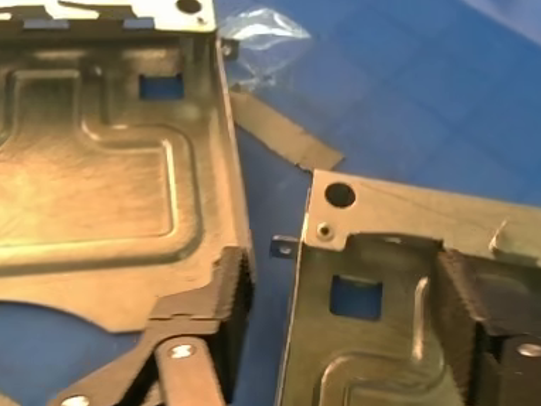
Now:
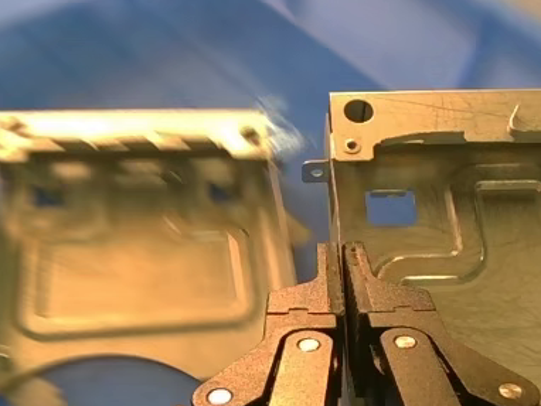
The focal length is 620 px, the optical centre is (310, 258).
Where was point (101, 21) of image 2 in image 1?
out of view
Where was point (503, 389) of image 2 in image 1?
on the gripper
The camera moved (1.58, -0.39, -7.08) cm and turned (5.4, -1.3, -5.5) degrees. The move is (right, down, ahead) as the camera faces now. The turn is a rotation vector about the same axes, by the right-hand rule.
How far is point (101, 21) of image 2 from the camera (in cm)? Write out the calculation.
In image 1: out of view, so can't triangulate
Estimated depth ≈ 36.9 cm
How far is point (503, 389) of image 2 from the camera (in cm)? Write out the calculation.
In image 1: it moves with the camera, so can't triangulate
Estimated depth ≈ 10.1 cm
